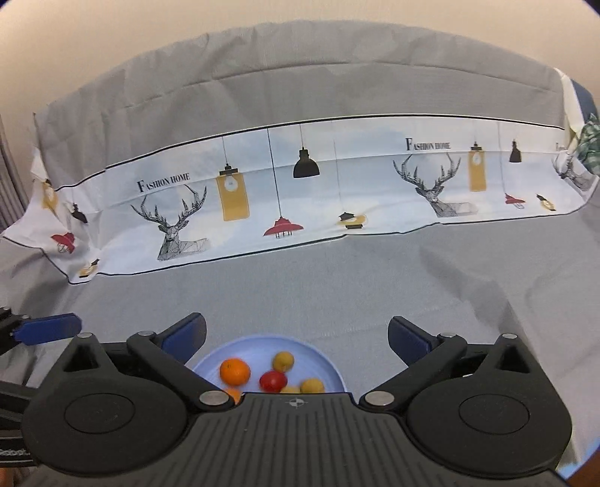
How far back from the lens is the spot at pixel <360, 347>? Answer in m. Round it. 0.35 meters, roughly.
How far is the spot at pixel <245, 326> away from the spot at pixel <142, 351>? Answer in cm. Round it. ~34 centimeters
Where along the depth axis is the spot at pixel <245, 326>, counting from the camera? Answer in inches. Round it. 16 inches, roughly.
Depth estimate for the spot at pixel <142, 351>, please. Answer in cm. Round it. I'd estimate 7 centimeters.
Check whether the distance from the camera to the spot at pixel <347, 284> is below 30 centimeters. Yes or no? No.
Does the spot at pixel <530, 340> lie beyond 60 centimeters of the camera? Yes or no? No.
